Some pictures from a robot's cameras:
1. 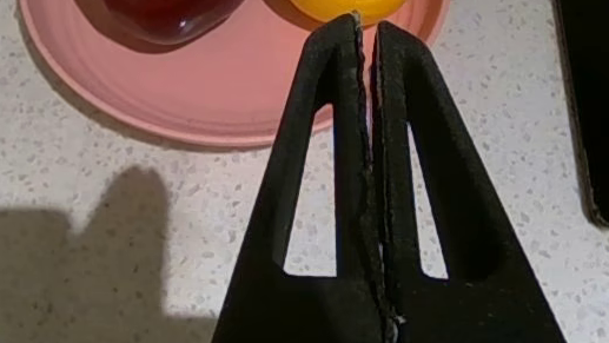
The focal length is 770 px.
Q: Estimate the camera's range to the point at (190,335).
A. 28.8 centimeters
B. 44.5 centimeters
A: A. 28.8 centimeters
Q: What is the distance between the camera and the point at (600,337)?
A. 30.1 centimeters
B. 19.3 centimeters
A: A. 30.1 centimeters
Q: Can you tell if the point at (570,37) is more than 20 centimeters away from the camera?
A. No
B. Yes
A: B. Yes
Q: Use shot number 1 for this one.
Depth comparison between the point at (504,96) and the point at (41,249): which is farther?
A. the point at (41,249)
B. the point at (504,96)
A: B. the point at (504,96)
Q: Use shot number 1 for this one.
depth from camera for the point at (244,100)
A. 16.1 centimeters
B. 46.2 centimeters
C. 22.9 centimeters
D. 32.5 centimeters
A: D. 32.5 centimeters
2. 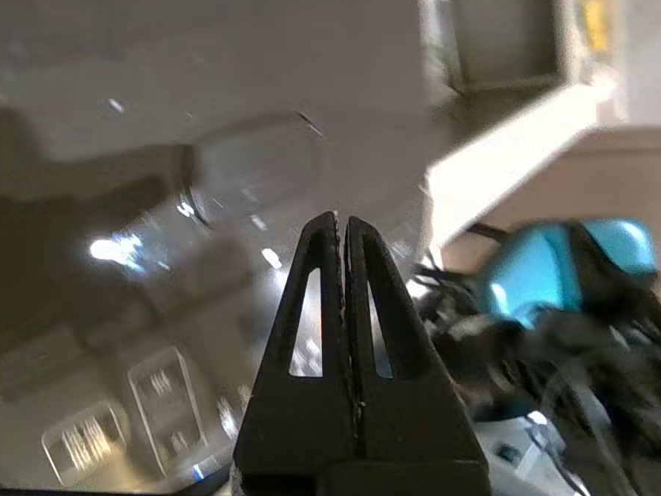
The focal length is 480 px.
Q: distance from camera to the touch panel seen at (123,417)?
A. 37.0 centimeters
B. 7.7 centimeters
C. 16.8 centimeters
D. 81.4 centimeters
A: C. 16.8 centimeters
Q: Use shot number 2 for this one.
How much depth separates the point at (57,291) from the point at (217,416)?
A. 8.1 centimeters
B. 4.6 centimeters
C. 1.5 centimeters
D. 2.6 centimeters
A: B. 4.6 centimeters
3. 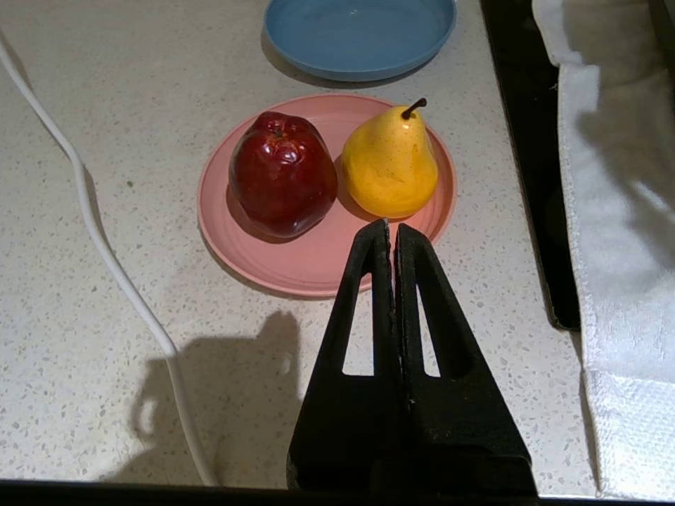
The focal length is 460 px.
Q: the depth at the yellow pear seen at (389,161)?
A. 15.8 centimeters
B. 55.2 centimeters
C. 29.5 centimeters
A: C. 29.5 centimeters
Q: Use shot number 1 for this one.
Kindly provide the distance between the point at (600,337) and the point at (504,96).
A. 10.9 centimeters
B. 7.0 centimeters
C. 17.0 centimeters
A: A. 10.9 centimeters
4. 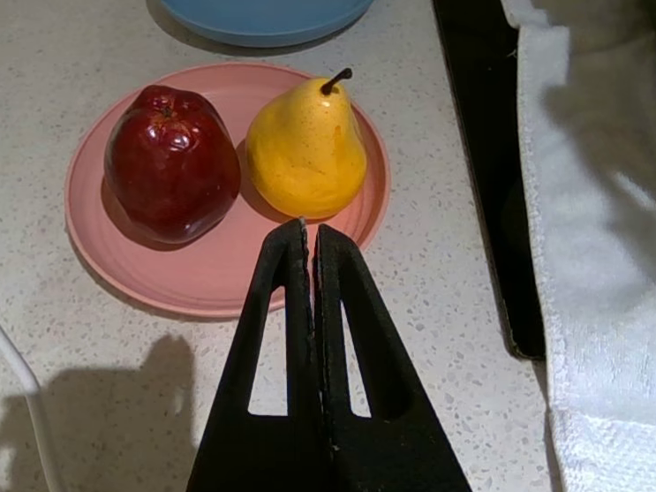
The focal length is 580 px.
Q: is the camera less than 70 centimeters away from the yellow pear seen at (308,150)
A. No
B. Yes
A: B. Yes
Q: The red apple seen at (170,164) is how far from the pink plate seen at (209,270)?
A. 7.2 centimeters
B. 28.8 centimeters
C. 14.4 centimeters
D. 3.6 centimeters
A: A. 7.2 centimeters
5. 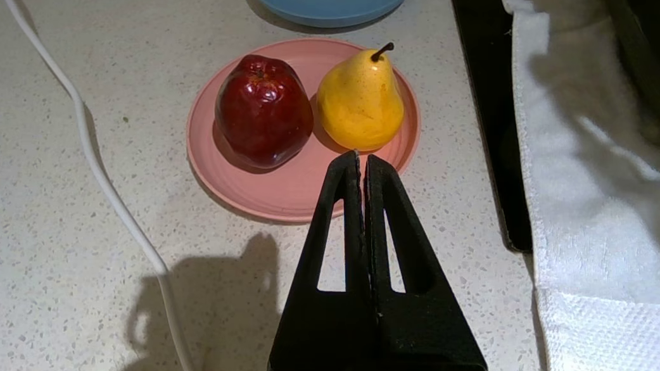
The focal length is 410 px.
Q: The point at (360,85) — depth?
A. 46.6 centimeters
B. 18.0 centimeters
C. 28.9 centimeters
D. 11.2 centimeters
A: C. 28.9 centimeters
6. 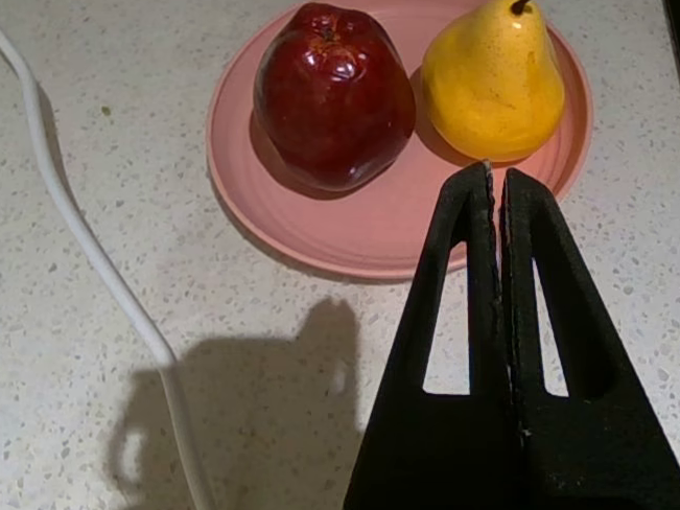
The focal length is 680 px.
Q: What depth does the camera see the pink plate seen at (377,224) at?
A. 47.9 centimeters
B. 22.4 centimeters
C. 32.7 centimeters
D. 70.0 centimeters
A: C. 32.7 centimeters
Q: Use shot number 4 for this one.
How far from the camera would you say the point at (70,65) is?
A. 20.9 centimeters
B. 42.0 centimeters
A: B. 42.0 centimeters
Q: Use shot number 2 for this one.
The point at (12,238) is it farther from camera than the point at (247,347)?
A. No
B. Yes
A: A. No
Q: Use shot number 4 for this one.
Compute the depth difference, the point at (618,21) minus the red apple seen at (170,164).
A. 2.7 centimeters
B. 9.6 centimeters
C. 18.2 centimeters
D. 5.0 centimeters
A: C. 18.2 centimeters
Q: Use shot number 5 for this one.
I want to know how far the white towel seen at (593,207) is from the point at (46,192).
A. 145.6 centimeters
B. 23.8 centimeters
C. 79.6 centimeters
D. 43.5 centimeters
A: D. 43.5 centimeters
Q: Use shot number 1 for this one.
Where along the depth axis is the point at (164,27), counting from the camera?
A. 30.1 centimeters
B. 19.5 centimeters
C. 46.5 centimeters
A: A. 30.1 centimeters
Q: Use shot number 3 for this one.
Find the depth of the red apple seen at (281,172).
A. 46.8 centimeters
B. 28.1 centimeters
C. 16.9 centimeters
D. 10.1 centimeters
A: B. 28.1 centimeters
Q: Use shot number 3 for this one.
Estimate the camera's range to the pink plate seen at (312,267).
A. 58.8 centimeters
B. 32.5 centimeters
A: B. 32.5 centimeters
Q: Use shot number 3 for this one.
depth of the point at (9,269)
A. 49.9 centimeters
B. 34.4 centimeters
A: B. 34.4 centimeters
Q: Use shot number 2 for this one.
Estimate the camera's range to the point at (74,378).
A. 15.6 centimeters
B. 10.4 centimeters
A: A. 15.6 centimeters
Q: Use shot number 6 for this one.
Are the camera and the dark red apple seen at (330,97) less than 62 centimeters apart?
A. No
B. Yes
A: B. Yes
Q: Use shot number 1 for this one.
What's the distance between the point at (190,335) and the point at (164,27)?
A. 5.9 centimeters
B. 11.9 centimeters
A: B. 11.9 centimeters
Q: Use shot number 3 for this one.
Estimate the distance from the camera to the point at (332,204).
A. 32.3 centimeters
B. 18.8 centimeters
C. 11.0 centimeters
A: A. 32.3 centimeters
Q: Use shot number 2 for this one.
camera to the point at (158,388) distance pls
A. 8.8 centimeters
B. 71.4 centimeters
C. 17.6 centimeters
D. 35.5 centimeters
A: C. 17.6 centimeters
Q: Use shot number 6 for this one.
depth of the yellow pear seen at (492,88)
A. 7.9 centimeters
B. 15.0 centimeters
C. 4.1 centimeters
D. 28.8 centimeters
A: D. 28.8 centimeters
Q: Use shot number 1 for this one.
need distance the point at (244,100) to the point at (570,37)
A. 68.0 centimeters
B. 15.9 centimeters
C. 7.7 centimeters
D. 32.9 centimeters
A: B. 15.9 centimeters
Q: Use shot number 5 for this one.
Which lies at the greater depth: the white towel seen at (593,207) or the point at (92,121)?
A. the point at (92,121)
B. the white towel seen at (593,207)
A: A. the point at (92,121)
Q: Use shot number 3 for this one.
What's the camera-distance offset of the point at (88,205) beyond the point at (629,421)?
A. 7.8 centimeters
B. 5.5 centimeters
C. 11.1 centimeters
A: C. 11.1 centimeters
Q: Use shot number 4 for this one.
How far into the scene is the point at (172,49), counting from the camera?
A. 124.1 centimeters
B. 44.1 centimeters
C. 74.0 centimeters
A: B. 44.1 centimeters
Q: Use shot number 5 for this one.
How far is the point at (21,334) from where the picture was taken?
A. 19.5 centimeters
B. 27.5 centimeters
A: B. 27.5 centimeters
